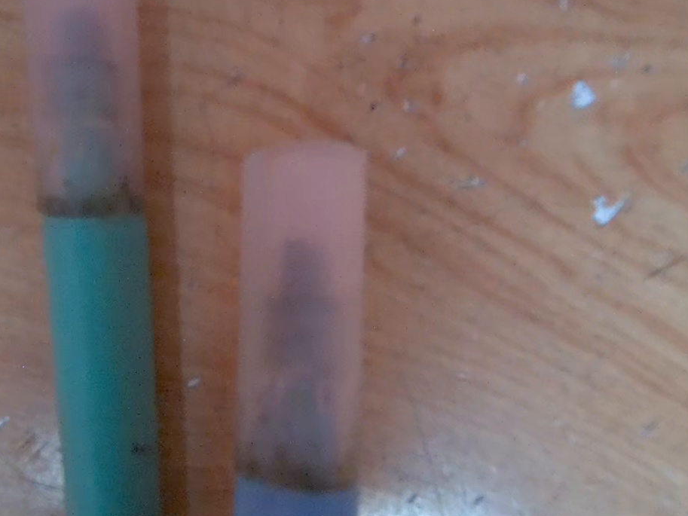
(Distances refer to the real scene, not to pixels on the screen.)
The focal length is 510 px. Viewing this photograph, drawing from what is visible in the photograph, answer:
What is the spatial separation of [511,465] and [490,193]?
4.7 centimetres

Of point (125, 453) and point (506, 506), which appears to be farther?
point (506, 506)

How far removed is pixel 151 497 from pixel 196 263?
3.8cm

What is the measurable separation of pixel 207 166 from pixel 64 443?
0.047 metres

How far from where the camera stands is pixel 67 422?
0.072m

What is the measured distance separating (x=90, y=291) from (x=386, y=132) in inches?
2.01

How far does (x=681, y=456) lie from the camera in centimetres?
10.1

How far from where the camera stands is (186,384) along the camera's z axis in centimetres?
8.5

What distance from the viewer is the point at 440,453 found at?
0.094 m

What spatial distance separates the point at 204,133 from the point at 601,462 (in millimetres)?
90

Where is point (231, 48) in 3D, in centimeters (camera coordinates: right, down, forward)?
(-1.8, -3.0, 7.9)

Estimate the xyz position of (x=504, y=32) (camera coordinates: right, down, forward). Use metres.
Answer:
(0.024, -0.032, 0.085)

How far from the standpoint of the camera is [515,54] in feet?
0.282

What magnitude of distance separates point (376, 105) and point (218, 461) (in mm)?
63

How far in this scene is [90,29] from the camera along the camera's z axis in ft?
0.226

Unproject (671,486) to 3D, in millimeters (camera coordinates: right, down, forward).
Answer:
(60, 41, 102)

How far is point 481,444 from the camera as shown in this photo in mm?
95

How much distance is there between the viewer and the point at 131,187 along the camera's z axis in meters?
0.072

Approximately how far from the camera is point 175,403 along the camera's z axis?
0.085 m
